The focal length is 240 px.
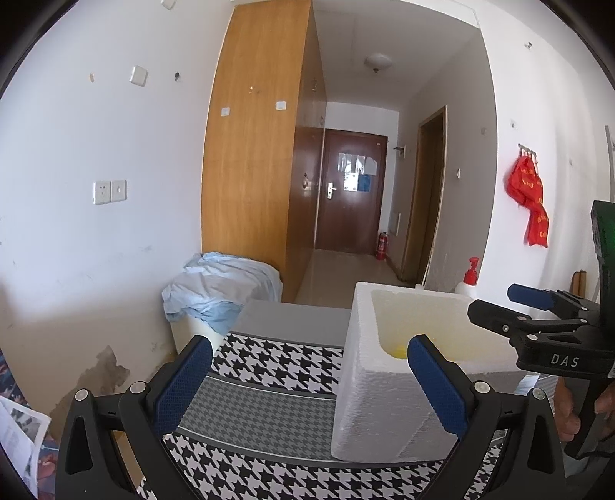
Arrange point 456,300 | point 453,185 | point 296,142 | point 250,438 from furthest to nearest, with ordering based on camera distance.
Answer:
point 453,185
point 296,142
point 456,300
point 250,438

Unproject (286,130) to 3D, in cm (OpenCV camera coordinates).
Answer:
(-13.5, -80.1, 121.6)

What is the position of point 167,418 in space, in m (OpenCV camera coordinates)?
(-0.050, 0.053, 0.060)

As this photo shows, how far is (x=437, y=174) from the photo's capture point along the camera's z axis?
2.00 meters

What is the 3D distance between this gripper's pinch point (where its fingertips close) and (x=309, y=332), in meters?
0.36

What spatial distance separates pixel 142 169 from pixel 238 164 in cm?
61.9

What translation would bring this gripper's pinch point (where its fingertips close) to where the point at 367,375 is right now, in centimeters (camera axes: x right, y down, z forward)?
(4.2, 4.3, 2.5)

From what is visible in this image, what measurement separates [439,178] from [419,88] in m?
1.44

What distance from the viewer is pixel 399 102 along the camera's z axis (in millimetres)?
2746

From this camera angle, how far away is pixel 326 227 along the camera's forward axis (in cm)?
388.7

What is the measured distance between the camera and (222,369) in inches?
13.47

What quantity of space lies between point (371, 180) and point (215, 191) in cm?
287.8

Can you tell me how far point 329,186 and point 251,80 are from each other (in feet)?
8.73

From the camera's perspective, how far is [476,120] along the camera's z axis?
1.15 m

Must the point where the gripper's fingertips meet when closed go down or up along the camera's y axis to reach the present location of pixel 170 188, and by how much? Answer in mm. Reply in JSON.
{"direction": "up", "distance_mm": 453}

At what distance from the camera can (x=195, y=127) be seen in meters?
1.11

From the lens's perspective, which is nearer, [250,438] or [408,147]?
[250,438]

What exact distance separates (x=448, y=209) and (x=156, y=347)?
7.681ft

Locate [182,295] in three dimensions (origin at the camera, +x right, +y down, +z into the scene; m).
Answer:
(-0.631, 0.140, 1.055)

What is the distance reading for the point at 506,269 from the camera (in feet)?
3.96

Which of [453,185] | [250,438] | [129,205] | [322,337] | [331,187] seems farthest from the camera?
[331,187]

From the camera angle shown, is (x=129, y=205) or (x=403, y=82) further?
(x=403, y=82)

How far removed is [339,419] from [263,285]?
43.93 inches

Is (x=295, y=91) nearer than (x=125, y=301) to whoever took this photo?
No

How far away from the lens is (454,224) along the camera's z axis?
1633 millimetres

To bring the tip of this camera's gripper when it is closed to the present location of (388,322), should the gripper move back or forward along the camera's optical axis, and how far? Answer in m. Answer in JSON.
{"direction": "forward", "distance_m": 0.175}

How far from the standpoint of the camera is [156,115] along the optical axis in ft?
2.54
